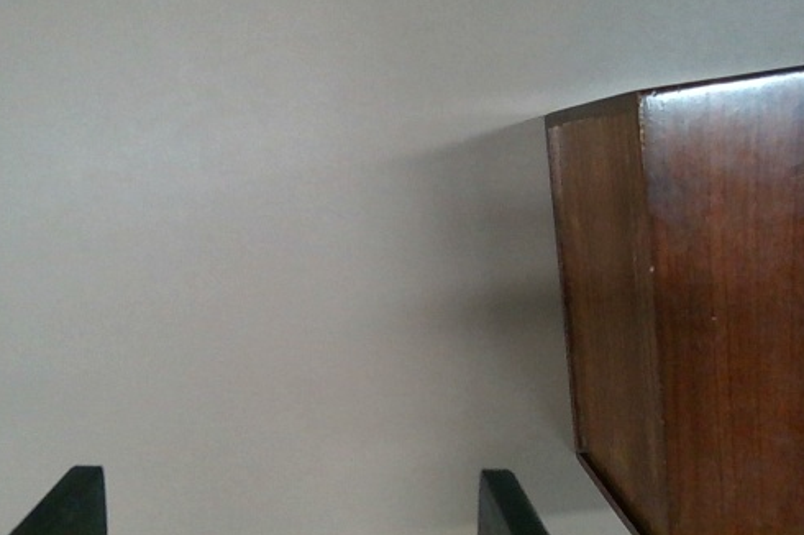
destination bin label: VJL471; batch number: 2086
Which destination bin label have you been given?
VJL471
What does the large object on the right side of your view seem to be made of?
Polished or varnished wood
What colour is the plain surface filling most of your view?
The plain surface is a light grey.
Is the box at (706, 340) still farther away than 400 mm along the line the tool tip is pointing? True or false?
false
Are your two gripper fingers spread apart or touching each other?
Spread apart
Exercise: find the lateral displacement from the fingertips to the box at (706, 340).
right 255 mm
